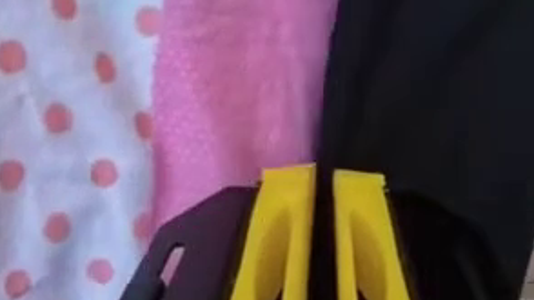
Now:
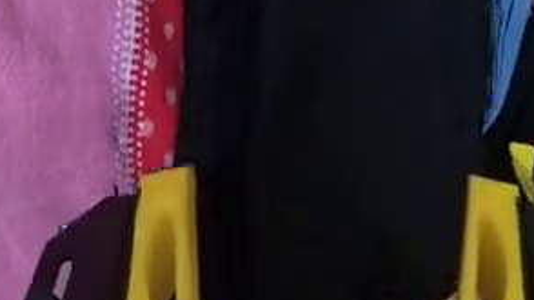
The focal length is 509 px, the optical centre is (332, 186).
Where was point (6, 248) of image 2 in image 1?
[270, 12]
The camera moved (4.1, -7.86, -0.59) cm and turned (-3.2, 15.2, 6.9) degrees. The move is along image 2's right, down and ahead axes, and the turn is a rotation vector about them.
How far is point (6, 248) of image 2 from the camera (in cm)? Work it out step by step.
Match in image 1: (270, 12)
Lens distortion: too large to triangulate
Depth by eye ≈ 14.7 cm
